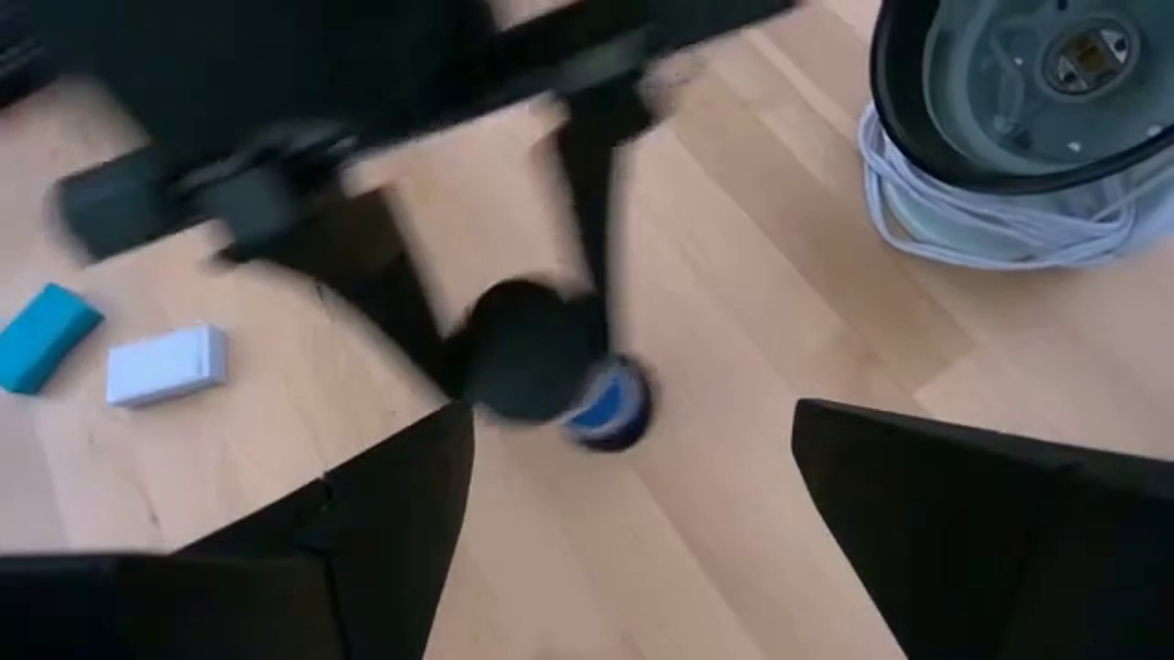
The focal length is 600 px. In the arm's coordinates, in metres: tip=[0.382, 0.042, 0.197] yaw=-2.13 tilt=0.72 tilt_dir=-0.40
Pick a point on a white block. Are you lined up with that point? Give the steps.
White block: at (160, 367)
Spot straight below the gripper: (664, 505)
Gap right in the image ≈ -0.286 m
Gap up in the image ≈ 0.075 m
Image right, in the arm's axes = (cos(yaw), sin(yaw)) = (cos(-2.13), sin(-2.13)) = (-0.531, -0.848)
Image up, in the arm's axes = (-sin(yaw), cos(yaw)) = (0.848, -0.531)
Move = gap right · image right + gap up · image up = -0.286 · (-0.531, -0.848) + 0.075 · (0.848, -0.531) = (0.215, 0.203) m
Goal = tip + move = (0.382, 0.042) + (0.215, 0.203) = (0.597, 0.245) m
Distance to move = √(0.215² + 0.203²) = 0.296 m
Lined up (within 0.02 m)? 0.296 ≥ 0.02, so no
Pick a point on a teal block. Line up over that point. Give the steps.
Teal block: at (59, 319)
Spot straight below the gripper: (664, 505)
Gap right in the image ≈ -0.362 m
Gap up in the image ≈ 0.106 m
Image right, in the arm's axes = (cos(yaw), sin(yaw)) = (cos(-2.13), sin(-2.13)) = (-0.531, -0.848)
Image up, in the arm's axes = (-sin(yaw), cos(yaw)) = (0.848, -0.531)
Move = gap right · image right + gap up · image up = -0.362 · (-0.531, -0.848) + 0.106 · (0.848, -0.531) = (0.282, 0.251) m
Goal = tip + move = (0.382, 0.042) + (0.282, 0.251) = (0.664, 0.293) m
Distance to move = √(0.282² + 0.251²) = 0.378 m
Lined up to begin with (within 0.02 m)? 0.378 ≥ 0.02, so no
